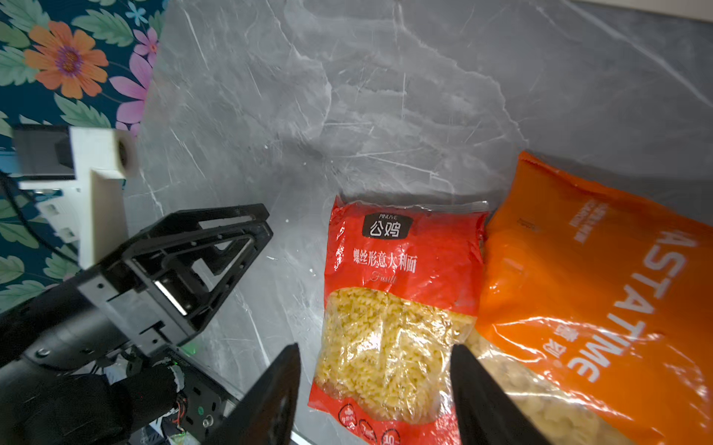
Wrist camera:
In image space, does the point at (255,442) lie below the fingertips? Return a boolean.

True.

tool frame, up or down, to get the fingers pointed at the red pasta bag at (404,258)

It's down.

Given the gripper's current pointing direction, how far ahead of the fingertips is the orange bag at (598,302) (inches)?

2.5 in more.

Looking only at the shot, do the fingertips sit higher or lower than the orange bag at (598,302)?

In the shot, the fingertips appear lower than the orange bag at (598,302).

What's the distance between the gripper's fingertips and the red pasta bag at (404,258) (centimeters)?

It's 12.7 cm.

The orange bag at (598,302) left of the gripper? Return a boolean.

false

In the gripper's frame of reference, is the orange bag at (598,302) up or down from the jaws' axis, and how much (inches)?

It's 1.3 in down.

